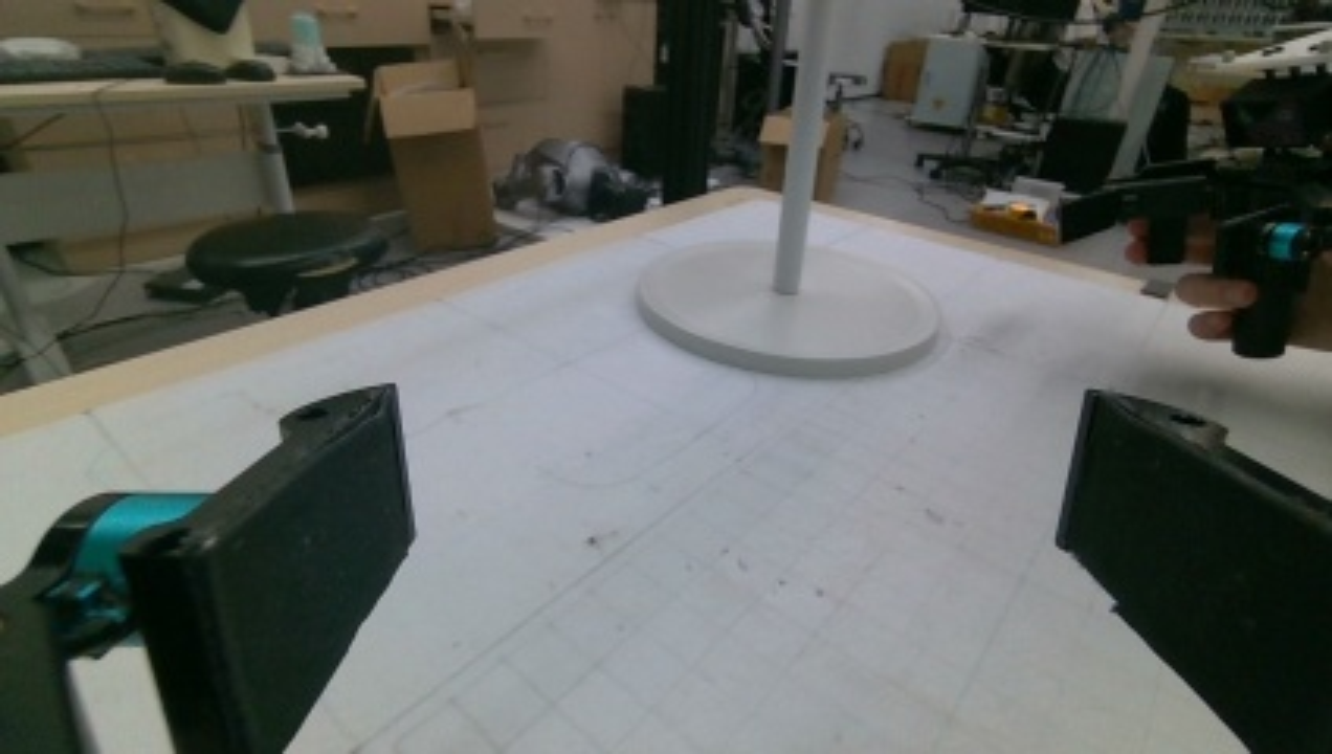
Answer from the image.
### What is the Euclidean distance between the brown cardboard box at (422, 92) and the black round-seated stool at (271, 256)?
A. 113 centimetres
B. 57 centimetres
A. 113 centimetres

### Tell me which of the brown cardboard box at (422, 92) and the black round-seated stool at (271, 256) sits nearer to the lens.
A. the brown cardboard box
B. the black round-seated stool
B. the black round-seated stool

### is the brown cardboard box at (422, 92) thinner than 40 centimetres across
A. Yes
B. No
A. Yes

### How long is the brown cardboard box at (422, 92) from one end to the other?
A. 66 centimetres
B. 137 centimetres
A. 66 centimetres

